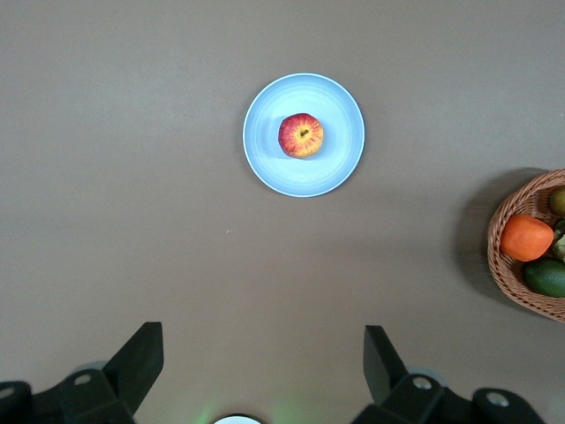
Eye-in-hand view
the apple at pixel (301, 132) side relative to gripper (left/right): right
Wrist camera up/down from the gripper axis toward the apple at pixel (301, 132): up
